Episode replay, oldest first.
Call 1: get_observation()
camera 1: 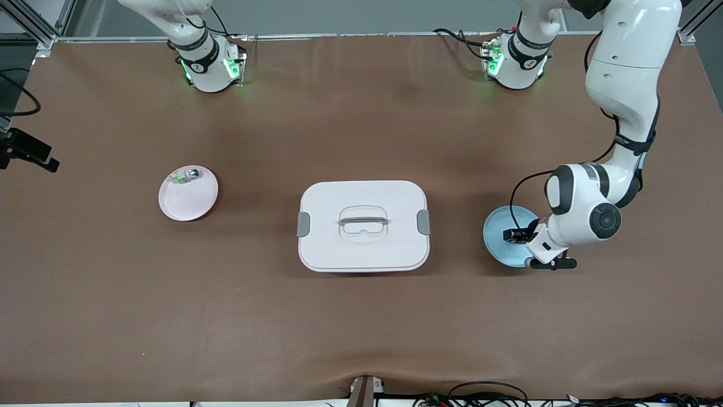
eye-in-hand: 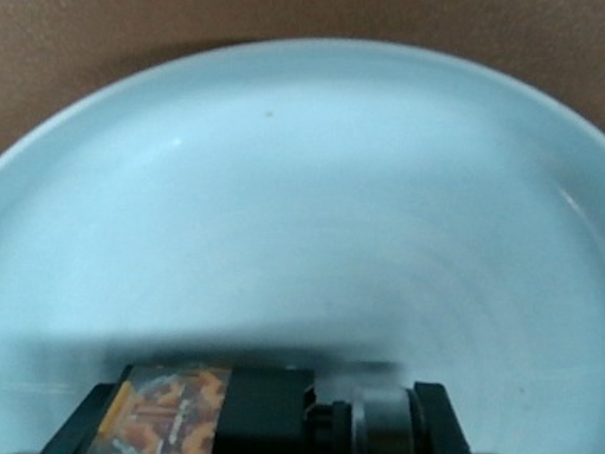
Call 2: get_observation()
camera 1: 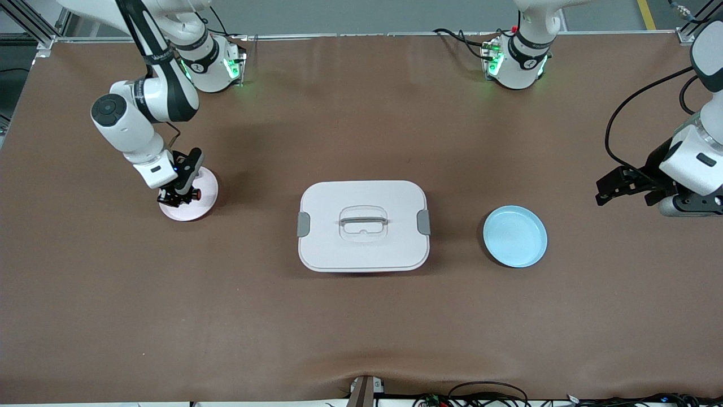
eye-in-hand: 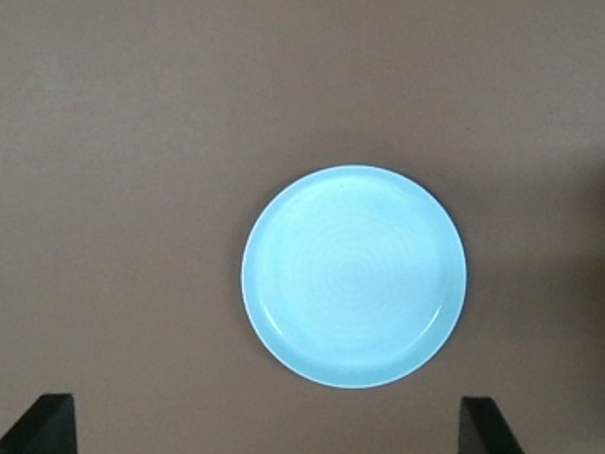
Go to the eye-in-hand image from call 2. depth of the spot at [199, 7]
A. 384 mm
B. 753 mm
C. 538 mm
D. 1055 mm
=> C
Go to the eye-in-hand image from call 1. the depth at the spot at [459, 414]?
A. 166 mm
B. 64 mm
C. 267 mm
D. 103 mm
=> A
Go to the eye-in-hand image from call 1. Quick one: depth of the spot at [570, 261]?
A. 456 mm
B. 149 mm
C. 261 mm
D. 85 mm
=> B
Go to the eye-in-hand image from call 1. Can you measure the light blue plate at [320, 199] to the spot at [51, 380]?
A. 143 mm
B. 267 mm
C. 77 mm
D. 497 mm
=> C
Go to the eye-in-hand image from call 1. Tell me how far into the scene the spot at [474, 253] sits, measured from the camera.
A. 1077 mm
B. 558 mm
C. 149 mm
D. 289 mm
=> C
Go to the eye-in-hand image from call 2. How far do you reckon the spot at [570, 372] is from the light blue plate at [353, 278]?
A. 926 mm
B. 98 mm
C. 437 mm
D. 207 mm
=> D
